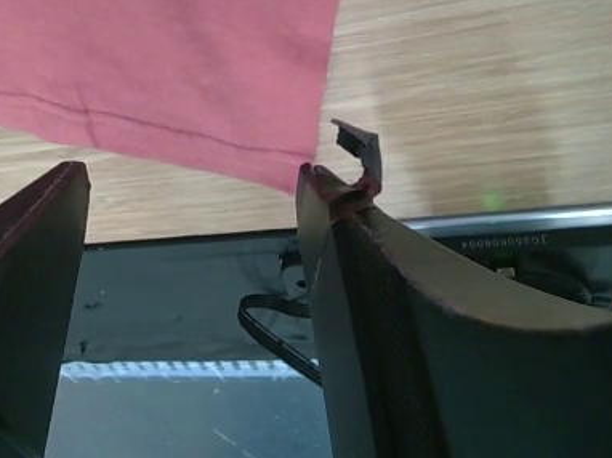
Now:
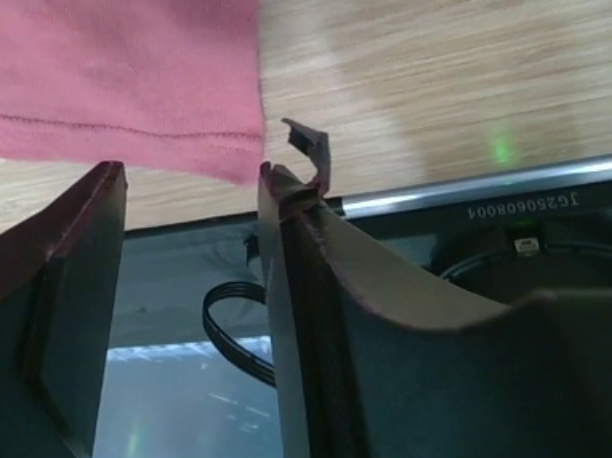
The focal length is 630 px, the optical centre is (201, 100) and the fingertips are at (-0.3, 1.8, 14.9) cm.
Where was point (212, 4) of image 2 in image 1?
[299, 46]
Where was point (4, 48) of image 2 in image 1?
[143, 63]
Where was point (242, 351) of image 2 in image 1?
[287, 348]
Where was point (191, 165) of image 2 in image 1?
[256, 176]
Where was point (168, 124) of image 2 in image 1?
[246, 137]
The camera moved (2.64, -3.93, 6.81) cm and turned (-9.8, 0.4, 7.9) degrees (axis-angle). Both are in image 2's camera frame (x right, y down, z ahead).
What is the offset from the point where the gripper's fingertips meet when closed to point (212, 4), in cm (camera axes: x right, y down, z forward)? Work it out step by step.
In image 1: (299, 46)
Lens distortion: small
Without the rotation = (299, 46) rotated by (9.8, -0.4, -7.9) degrees = (281, -78)
Parallax in y = -78 - 4 = -82 px
Pixels from centre = -78 - 100 = -178 px
Depth = (focal length · move down - pixels from centre · move ahead) / parallax = (630 · (-3.93) - (-178) · 6.81) / (-82) = (-2475.9 - (-1212.18)) / (-82) = -1263.72 / (-82) = 15.4 cm
Right of the camera = (x - centre x) · depth / focal length = (212 - 201) · 15.4 / 630 = 0.3 cm
Down from the camera = (y - centre y) · depth / focal length = (4 - 100) · 15.4 / 630 = -2.3 cm
Offset = (right, down, depth) - fingertips = (0.3, -2.3, 15.4) - (-0.3, 1.8, 14.9) = (0.6, -4.1, 0.5) cm
Between the fingers? no
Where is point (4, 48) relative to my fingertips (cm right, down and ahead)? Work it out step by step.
In image 1: (143, 63)
Lens distortion: small
Without the rotation = (143, 63) rotated by (9.8, -0.4, -7.9) degrees = (125, -38)
Parallax in x = 125 - 4 = 121 px
Pixels from centre = 125 - 201 = -76 px
Depth = (focal length · move right - pixels from centre · move ahead) / parallax = (630 · 2.64 - (-76) · 6.81) / 121 = (1663.2 - (-517.56)) / 121 = 2180.76 / 121 = 18.0 cm
Right of the camera = (x - centre x) · depth / focal length = (4 - 201) · 18.0 / 630 = -5.6 cm
Down from the camera = (y - centre y) · depth / focal length = (48 - 100) · 18.0 / 630 = -1.5 cm
Offset = (right, down, depth) - fingertips = (-5.6, -1.5, 18.0) - (-0.3, 1.8, 14.9) = (-5.3, -3.3, 3.1) cm
Between the fingers? no
